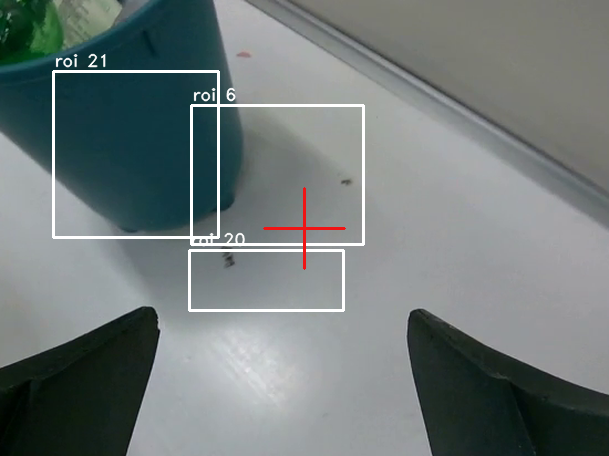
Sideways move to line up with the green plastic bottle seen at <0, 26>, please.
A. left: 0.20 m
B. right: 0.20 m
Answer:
A. left: 0.20 m
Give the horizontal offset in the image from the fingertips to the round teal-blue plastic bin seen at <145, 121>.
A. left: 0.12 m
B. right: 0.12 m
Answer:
A. left: 0.12 m
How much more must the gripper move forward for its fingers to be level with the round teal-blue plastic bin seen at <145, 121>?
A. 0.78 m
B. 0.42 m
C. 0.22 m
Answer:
C. 0.22 m
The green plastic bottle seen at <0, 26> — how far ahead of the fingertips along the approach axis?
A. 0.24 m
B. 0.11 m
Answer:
A. 0.24 m
